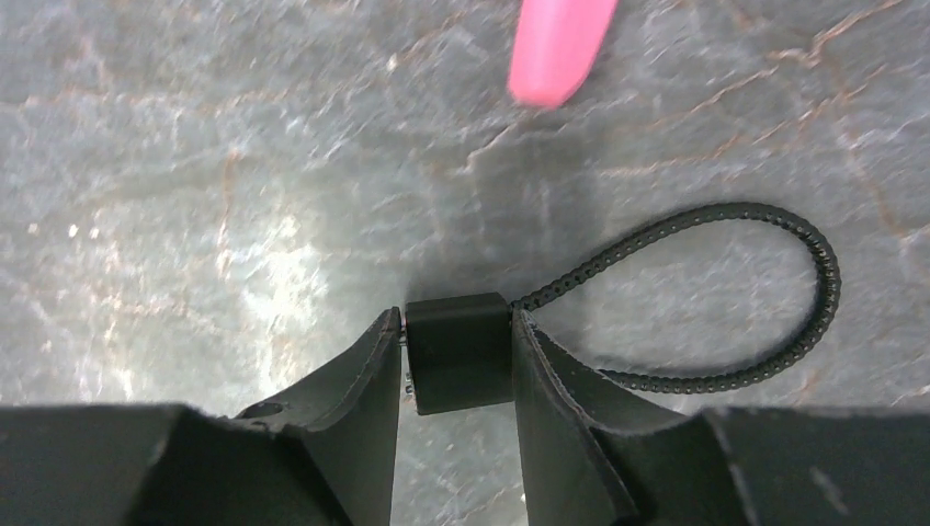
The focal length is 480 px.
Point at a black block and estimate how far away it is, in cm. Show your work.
Location: (457, 352)
Endpoints: (455, 297), (468, 407)
Apparent size = √((468 − 455)² + (407 − 297)²) = 111 px
True size ≈ 3.5 cm
Depth = focal length × true size / apparent size = 480 × 3.5 / 111 = 15.1 cm
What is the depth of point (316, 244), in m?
0.157
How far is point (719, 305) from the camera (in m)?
0.155
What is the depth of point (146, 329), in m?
0.166
